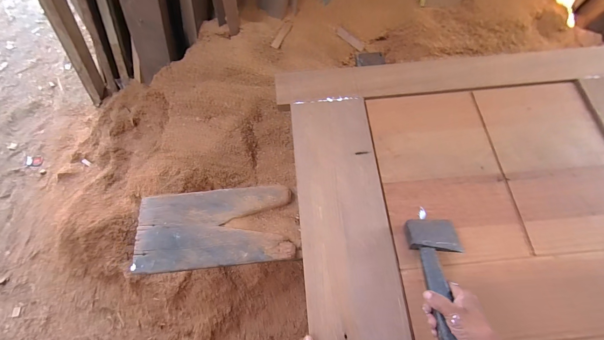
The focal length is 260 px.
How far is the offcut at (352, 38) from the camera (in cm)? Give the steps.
Endpoints: (336, 29), (363, 49)
True size ≈ 11.7 cm
Size in the image = √((363 - 336)² + (49 - 29)²) = 34 px
Distance = focal length · true size / size in the image = 260 · 11.7 / 34 = 89.5 cm
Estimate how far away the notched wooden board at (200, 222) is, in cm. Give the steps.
Endpoints: (132, 262), (296, 246)
True size ≈ 40.6 cm
Size in the image = √((296 - 132)² + (262 - 246)²) = 165 px
Distance = focal length · true size / size in the image = 260 · 40.6 / 165 = 64.0 cm
